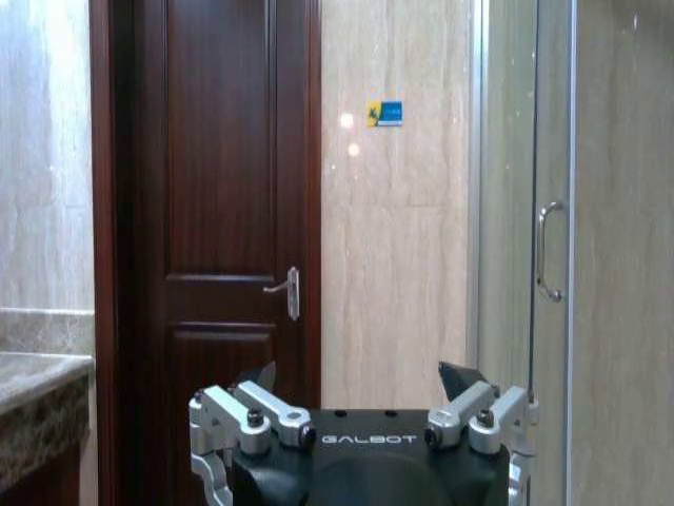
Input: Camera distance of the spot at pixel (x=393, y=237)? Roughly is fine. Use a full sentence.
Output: The estimated depth of the spot at pixel (x=393, y=237) from the camera is 1.2 m.
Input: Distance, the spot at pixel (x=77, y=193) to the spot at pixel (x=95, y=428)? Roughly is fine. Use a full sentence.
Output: distance from the spot at pixel (x=77, y=193) to the spot at pixel (x=95, y=428) is roughly 0.6 m
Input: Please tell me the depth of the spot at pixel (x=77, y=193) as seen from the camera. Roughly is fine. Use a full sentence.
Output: Seen from the camera, the spot at pixel (x=77, y=193) lies at a depth of 1.2 m.
